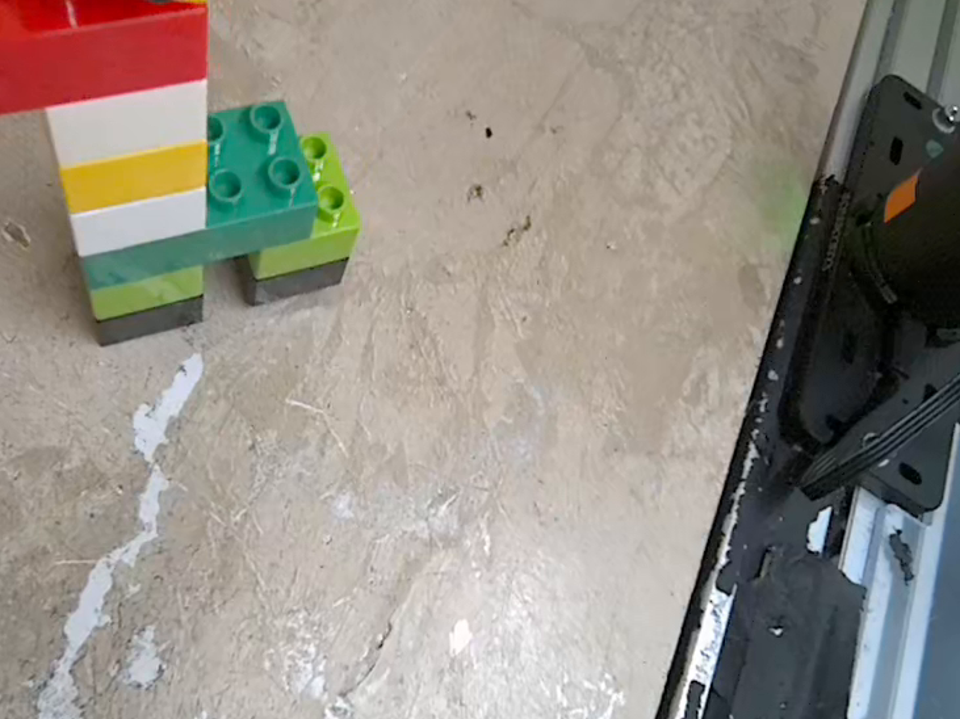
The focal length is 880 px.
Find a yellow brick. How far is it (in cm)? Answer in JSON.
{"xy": [124, 179], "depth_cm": 19.2}
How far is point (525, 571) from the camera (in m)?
0.294
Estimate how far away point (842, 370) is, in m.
0.355
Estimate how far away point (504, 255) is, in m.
0.332
